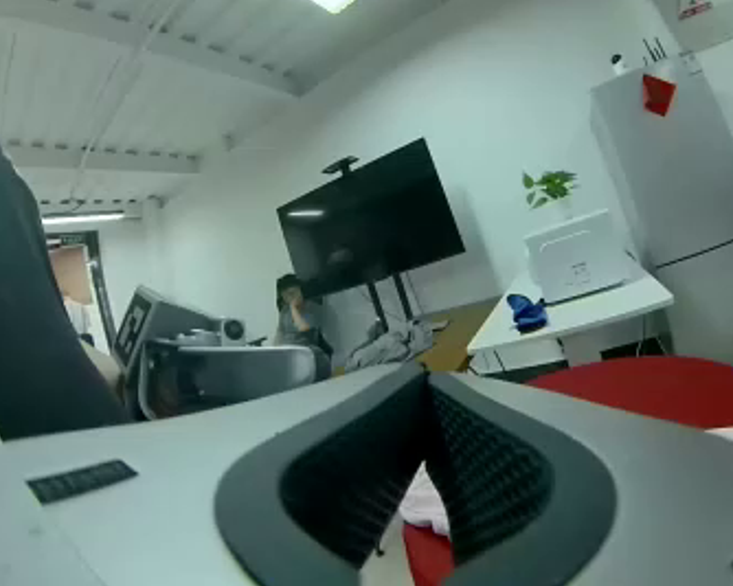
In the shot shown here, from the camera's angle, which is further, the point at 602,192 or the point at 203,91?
the point at 203,91

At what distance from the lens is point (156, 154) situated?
3.320 metres

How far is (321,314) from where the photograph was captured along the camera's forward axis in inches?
110.79

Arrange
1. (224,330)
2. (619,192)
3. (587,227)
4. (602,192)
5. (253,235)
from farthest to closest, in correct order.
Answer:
1. (253,235)
2. (602,192)
3. (619,192)
4. (587,227)
5. (224,330)

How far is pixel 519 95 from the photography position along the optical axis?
159.7cm

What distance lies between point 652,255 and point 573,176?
484 mm

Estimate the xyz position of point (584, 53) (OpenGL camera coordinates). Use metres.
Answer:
(1.226, 1.319, -1.299)

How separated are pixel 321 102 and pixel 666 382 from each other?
2.826m

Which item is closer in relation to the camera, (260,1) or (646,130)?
(646,130)

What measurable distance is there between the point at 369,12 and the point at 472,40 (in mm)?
800

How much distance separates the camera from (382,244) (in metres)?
1.943

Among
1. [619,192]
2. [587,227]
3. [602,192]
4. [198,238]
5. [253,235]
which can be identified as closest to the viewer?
[587,227]

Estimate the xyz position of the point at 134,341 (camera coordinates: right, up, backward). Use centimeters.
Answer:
(-17.7, -4.4, -24.3)

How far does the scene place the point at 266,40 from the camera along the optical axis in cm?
196.6

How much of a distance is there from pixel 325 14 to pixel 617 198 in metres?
2.260

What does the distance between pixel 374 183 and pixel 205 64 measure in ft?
4.847

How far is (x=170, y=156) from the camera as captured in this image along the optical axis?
3.438 m

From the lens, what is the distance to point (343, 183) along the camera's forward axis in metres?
2.006

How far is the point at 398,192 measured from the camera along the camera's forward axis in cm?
180.5

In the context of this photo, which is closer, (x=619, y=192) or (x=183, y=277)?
(x=619, y=192)

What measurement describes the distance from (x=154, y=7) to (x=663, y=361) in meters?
2.704

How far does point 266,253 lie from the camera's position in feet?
10.525

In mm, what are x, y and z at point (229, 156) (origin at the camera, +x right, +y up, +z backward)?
(-1527, 1391, -3337)
